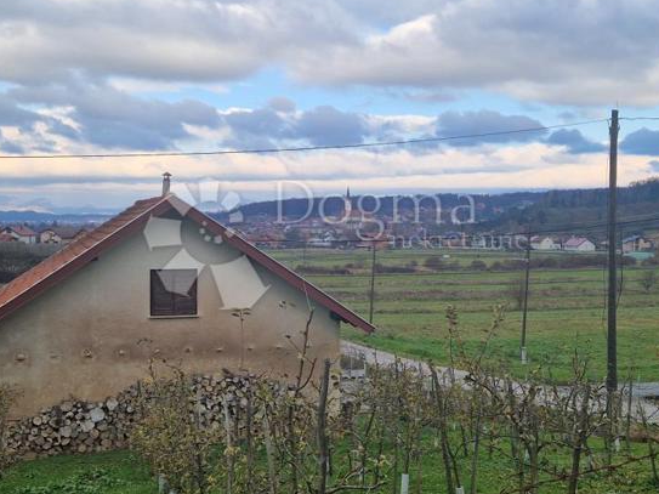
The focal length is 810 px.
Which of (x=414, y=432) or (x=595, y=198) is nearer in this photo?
(x=414, y=432)

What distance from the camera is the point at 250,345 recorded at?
17034 mm

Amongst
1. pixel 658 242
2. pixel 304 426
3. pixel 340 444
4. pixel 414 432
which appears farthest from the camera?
pixel 658 242

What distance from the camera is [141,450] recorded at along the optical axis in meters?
12.9

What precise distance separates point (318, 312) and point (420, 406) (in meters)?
5.32

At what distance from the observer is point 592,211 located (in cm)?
6803

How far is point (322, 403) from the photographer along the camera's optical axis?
246 inches

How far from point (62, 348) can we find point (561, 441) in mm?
10017

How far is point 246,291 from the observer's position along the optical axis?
16921mm

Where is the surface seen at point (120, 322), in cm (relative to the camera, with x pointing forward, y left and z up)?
(1620, 416, -151)

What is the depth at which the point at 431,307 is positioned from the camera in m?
49.4

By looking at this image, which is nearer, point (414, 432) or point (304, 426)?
point (304, 426)

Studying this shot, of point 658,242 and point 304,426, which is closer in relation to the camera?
point 304,426

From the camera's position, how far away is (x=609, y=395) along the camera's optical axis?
14.1 m

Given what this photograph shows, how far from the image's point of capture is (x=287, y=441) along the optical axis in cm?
791

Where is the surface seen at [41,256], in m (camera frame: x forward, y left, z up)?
(30.70, 10.84, -0.38)

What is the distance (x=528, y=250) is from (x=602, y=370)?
10014 mm

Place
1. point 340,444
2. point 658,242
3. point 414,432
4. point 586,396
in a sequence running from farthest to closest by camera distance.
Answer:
point 658,242 > point 340,444 > point 414,432 > point 586,396

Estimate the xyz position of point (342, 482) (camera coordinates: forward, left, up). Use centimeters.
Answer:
(648, -11, -188)

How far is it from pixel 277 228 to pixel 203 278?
575 inches

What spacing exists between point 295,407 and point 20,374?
971 cm

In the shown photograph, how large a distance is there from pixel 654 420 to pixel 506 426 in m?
6.42

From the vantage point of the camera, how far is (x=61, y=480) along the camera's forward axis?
13104mm
